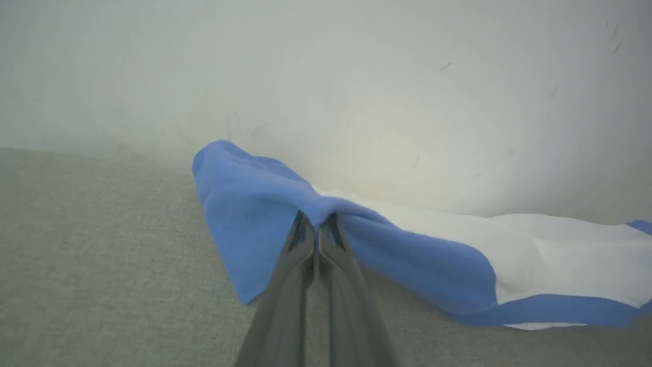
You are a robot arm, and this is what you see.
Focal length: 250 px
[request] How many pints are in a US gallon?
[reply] 8 pints
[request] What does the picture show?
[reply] A gripper is holding a blue and white cloth above a grey surface, with a pale wall behind.
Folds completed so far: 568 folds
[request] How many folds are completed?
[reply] 568 folds have been completed so far.
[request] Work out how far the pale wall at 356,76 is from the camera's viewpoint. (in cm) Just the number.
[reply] 28.8
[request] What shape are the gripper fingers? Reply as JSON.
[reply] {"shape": "long and tapered"}
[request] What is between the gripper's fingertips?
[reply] A fold of blue and white cloth
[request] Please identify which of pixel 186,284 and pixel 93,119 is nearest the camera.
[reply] pixel 186,284
